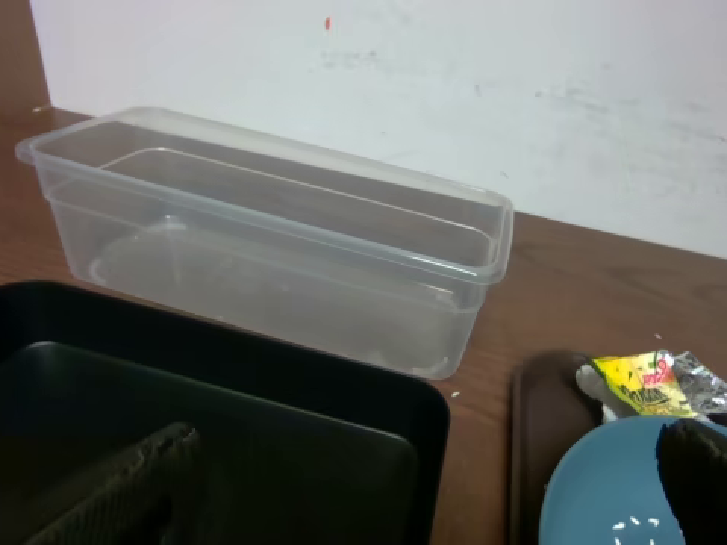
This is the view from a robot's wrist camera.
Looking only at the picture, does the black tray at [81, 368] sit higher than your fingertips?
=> Yes.
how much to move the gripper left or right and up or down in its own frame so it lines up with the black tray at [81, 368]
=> It's 20.6 cm left and 10.5 cm down.
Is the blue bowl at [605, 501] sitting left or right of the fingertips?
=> Pretty sure it's right.
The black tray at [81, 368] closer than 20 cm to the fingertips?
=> no
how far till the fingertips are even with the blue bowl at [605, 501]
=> Roughly 10.2 cm.
